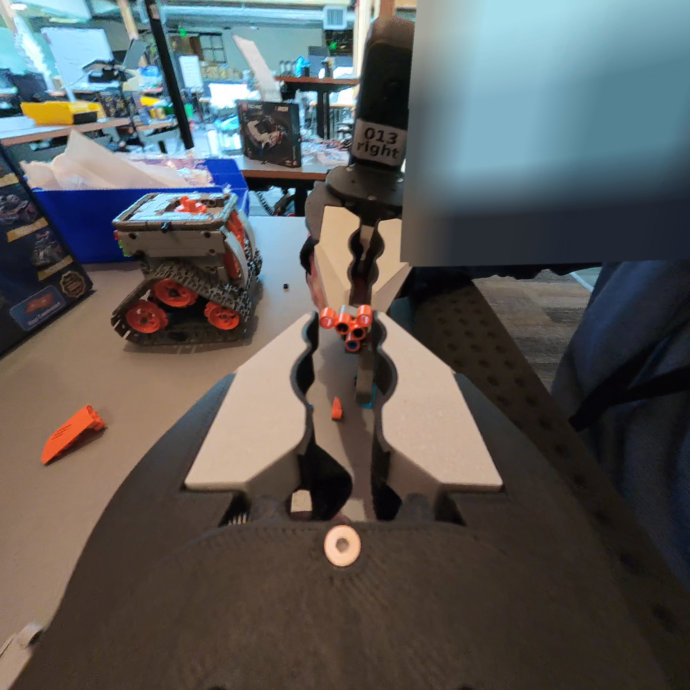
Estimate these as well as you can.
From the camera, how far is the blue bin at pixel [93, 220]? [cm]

39.1

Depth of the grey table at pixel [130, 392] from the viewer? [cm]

25.8

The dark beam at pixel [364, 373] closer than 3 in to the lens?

no

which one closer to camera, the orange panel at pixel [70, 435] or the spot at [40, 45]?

orange panel at pixel [70, 435]

